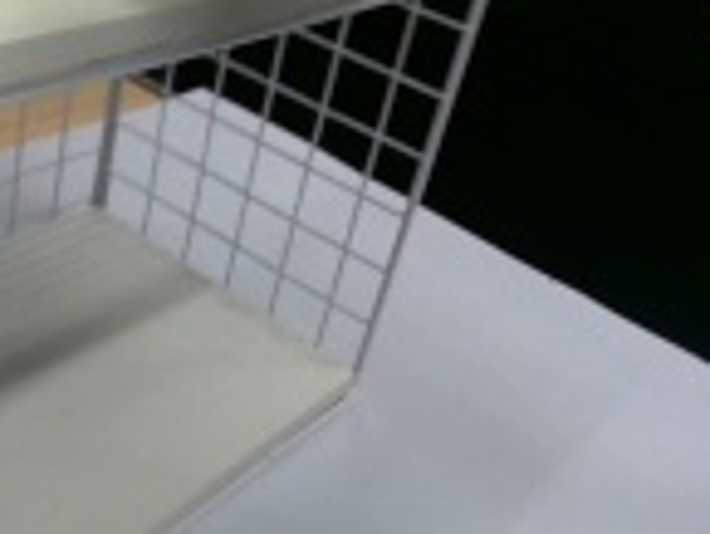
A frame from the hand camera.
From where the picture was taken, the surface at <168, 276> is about 46.9 centimetres away.
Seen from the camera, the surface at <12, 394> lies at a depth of 37.9 centimetres.
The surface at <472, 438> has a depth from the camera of 45.7 centimetres.
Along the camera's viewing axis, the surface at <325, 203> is 58.3 centimetres out.
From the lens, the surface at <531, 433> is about 47.1 centimetres away.
